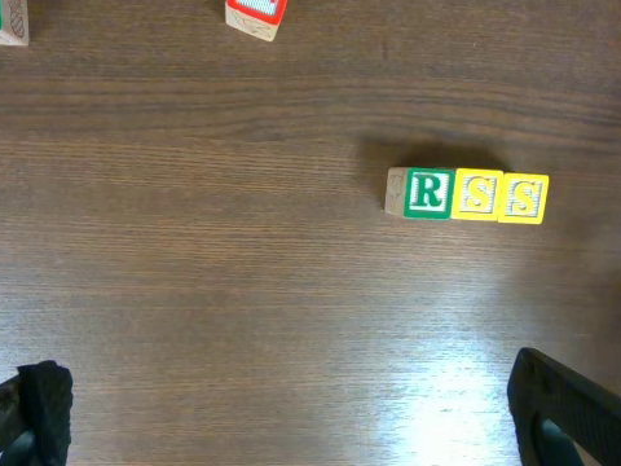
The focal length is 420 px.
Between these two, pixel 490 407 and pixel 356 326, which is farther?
pixel 490 407

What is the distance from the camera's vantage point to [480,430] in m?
0.329

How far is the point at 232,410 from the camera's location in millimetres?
291

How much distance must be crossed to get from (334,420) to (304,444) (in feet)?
0.093

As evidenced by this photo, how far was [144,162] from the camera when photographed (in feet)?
0.831

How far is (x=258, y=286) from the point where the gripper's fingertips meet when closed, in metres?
0.186

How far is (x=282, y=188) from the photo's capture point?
0.271 metres

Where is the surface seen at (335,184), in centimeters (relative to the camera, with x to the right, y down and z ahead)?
(1.6, -3.2, 27.7)

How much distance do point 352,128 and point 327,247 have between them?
0.079m

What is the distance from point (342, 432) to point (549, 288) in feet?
0.604

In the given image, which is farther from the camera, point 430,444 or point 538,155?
point 430,444

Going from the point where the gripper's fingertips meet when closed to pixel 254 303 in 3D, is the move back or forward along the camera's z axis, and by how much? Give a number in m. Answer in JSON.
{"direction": "forward", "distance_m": 0.186}

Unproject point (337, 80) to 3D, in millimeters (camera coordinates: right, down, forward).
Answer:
(16, -96, 266)

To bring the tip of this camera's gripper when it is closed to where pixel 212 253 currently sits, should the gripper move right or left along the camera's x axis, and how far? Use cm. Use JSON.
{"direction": "left", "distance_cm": 5.5}

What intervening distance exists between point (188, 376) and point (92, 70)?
0.670 feet

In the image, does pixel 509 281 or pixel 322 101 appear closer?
pixel 322 101

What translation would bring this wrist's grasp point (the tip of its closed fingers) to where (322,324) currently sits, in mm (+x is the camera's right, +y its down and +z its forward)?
(16, 29, 197)

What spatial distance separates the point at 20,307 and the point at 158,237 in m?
0.100

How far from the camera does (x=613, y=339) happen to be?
335 millimetres

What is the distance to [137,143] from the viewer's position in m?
0.251

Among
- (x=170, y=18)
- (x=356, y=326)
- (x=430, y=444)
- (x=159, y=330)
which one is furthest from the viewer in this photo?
(x=430, y=444)

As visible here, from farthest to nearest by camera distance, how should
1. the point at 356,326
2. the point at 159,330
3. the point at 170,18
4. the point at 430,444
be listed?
the point at 430,444 → the point at 356,326 → the point at 159,330 → the point at 170,18

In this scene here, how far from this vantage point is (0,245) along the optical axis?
245 mm

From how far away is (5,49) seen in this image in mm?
229

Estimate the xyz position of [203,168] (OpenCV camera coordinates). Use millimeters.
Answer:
(-67, -40, 260)

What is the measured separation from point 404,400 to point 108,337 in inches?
8.43

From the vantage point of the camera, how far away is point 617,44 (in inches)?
11.62
